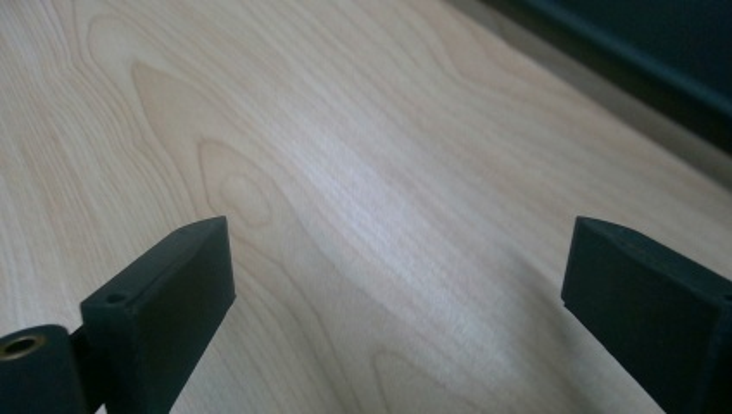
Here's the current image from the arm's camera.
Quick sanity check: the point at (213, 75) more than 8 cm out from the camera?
yes
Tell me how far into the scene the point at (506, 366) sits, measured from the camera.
That's 11 cm.
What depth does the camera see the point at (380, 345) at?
Estimated at 12 cm.
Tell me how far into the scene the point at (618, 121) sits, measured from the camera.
Looks like 14 cm.
